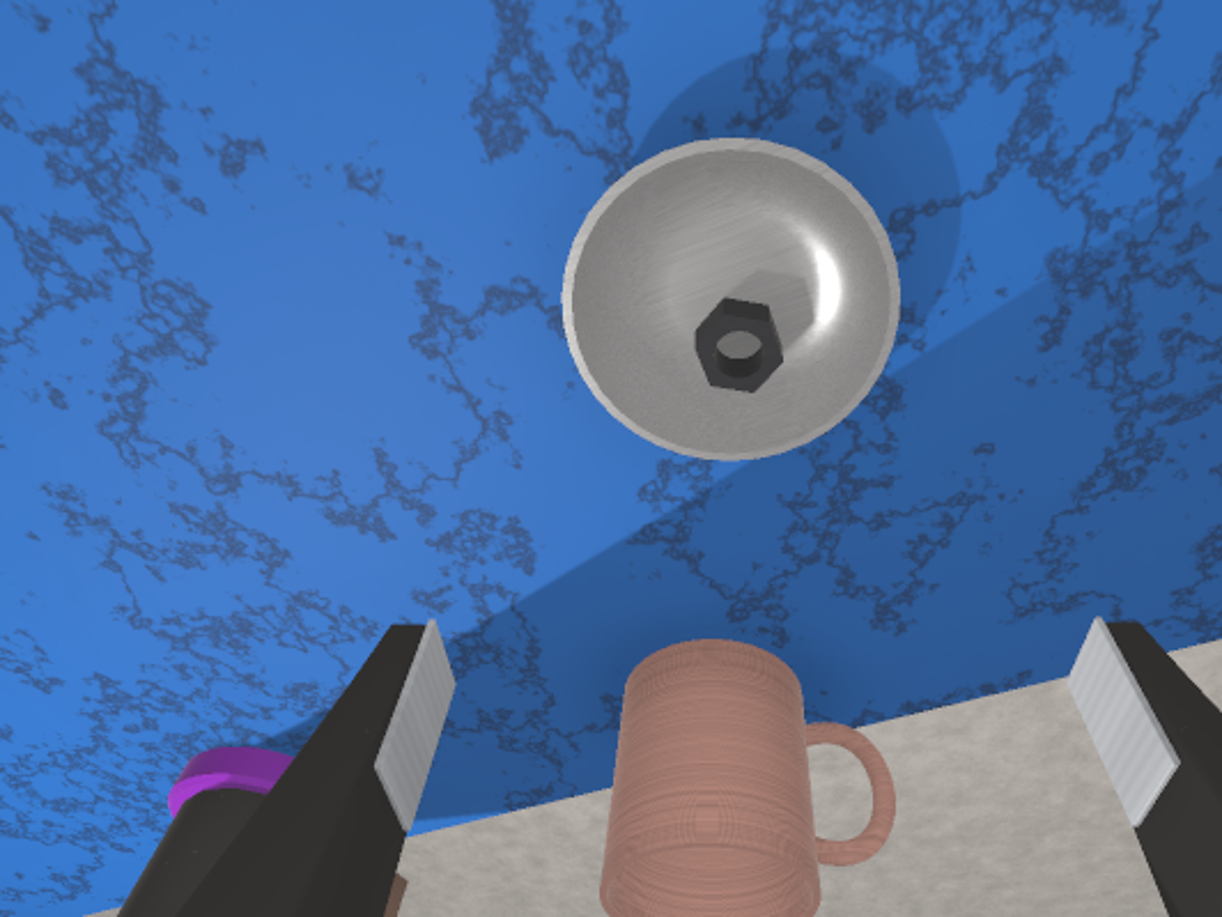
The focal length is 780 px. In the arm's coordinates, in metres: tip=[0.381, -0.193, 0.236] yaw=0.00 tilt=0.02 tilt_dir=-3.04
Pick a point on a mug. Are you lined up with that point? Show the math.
Mug: pixel (724, 789)
Spot straight below the gripper: (745, 285)
Gap right in the picture ≈ -0.004 m
Gap up in the picture ≈ -0.173 m
Picture right, in the arm's axes = (cos(yaw), sin(yaw)) = (cos(0.00), sin(0.00)) = (1.000, 0.000)
Picture up, in the arm's axes = (-sin(yaw), cos(yaw)) = (0.000, 1.000)
Move = gap right · picture right + gap up · picture up = -0.004 · (1.000, 0.000) + (-0.173) · (0.000, 1.000) = (-0.004, -0.173) m
Goal = tip + move = (0.381, -0.193) + (-0.004, -0.173) = (0.377, -0.366) m
Distance to move = √((-0.004)² + (-0.173)²) = 0.173 m
Lined up (within 0.02 m)? 0.173 ≥ 0.02, so no
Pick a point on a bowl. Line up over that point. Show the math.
Bowl: pixel (743, 251)
Spot straight below the gripper: (745, 285)
Gap right in the picture ≈ -0.001 m
Gap up in the picture ≈ 0.011 m
Picture right, in the arm's axes = (cos(yaw), sin(yaw)) = (cos(0.00), sin(0.00)) = (1.000, 0.000)
Picture up, in the arm's axes = (-sin(yaw), cos(yaw)) = (0.000, 1.000)
Move = gap right · picture right + gap up · picture up = -0.001 · (1.000, 0.000) + 0.011 · (0.000, 1.000) = (-0.001, 0.011) m
Goal = tip + move = (0.381, -0.193) + (-0.001, 0.011) = (0.380, -0.182) m
Distance to move = √((-0.001)² + 0.011²) = 0.011 m
Already lined up (within 0.02 m)? 0.011 < 0.02, so yes
